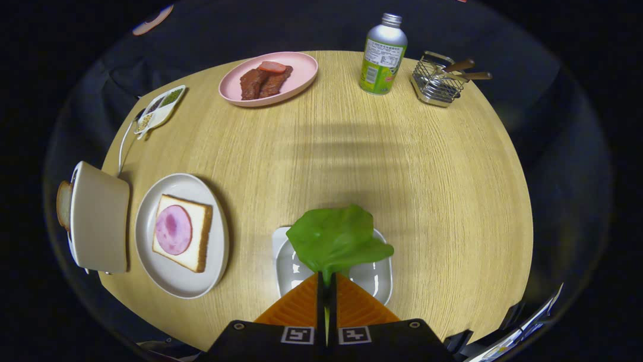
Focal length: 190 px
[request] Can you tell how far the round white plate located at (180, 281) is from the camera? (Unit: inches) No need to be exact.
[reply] Around 8 in.
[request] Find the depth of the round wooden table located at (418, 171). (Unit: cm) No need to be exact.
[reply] 26 cm, roughly.
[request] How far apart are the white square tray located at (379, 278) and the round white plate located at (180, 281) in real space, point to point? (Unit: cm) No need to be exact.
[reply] They're about 29 cm apart.
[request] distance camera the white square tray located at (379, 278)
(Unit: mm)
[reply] Roughly 200 mm from the viewpoint.
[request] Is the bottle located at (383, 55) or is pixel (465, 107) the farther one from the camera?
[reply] Pixel (465, 107) is more distant.
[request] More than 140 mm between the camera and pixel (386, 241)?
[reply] Yep
